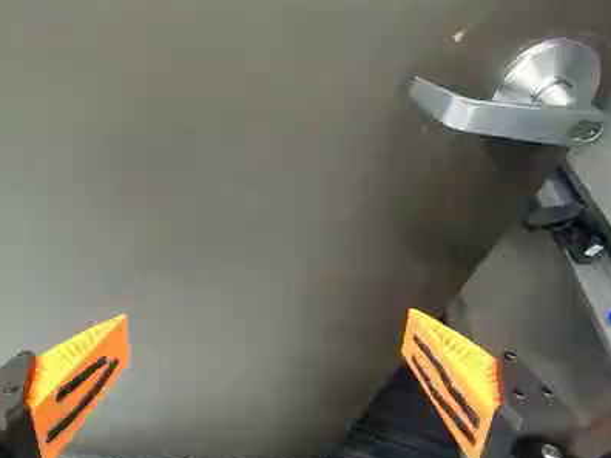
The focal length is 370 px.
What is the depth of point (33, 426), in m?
0.116
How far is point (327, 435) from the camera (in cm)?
83.3
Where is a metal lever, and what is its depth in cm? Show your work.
Pixel: (542, 104)
Opposite edges: (418, 105), (598, 89)
Size in the image = √((598 − 418)² + (105 − 89)²) = 181 px
True size ≈ 14.9 cm
Distance from the camera = focal length × true size ÷ size in the image = 370 × 14.9 ÷ 181 = 30.5 cm
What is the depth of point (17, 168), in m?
0.346
